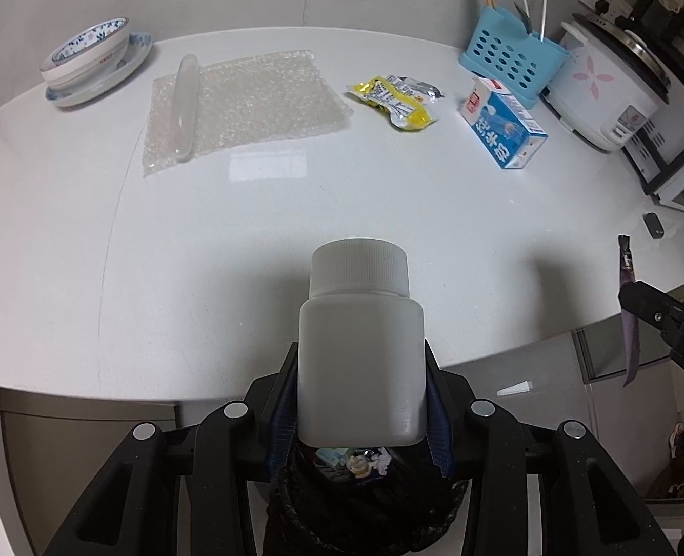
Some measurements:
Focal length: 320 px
black-lined trash bin position in the image - (361, 499)
depth to the white screw-capped plastic bottle - 9.2 centimeters
the spot at (367, 453) range from camera - 57.6 centimeters
